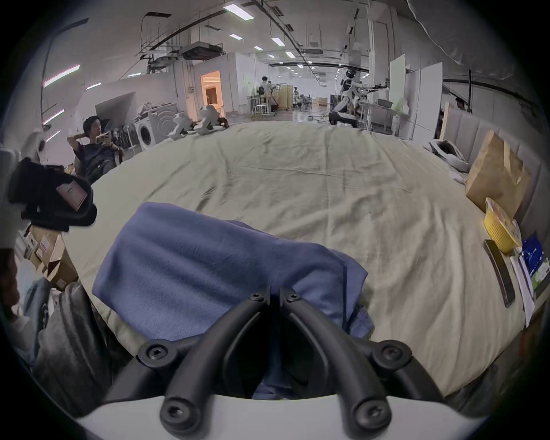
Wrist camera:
(1) What's the depth to the surface at (367, 195)? Round it. Say it as you would aloud.
Solution: twenty-six centimetres
(2) how far away is the surface at (237, 90) from the surface at (367, 195)
Round it. Say it as you would aloud.
Solution: seven hundred forty-three centimetres
(3) Looking at this photo, is the surface at (366, 102) or the surface at (305, 170) farther from where the picture was taken?
Solution: the surface at (366, 102)
